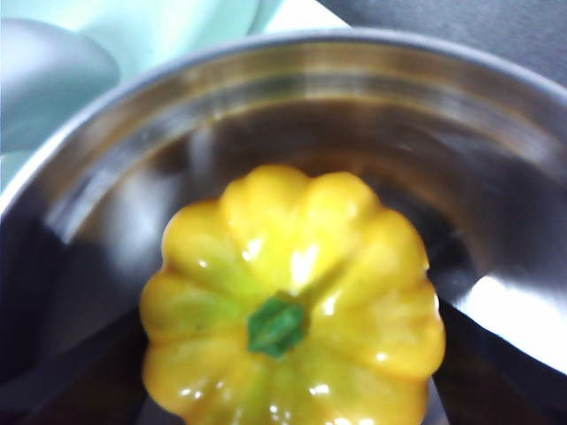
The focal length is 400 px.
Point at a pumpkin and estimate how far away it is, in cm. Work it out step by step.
Location: (292, 310)
Endpoints: (142, 295), (435, 295)
Span in pixels = 435 - 142 = 293 px
Actual span ≈ 6.6 cm
Distance = focal length * actual span / span in pixels = 400 * 6.6 / 293 = 9.0 cm
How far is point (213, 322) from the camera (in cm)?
8.6
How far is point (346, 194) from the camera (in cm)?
9.1
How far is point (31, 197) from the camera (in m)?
0.10
